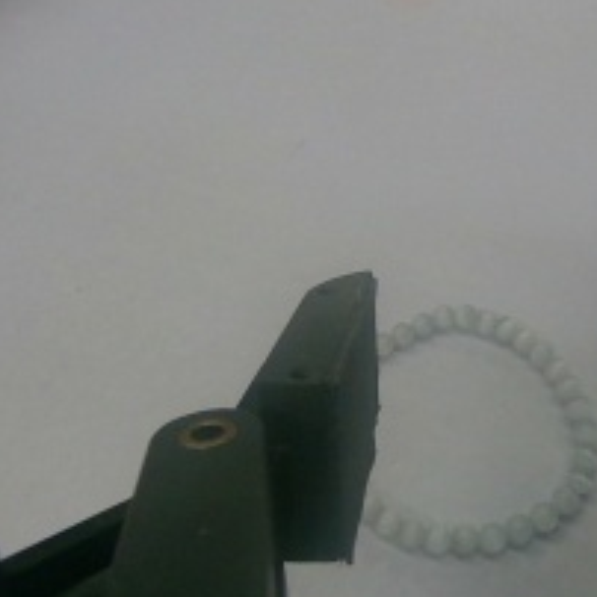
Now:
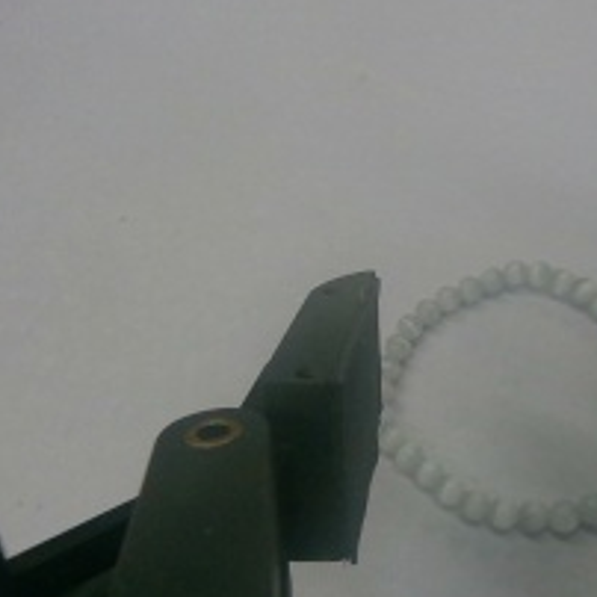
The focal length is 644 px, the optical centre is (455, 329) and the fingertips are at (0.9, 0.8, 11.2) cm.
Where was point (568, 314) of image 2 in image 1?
[508, 358]
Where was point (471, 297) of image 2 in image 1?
[424, 332]
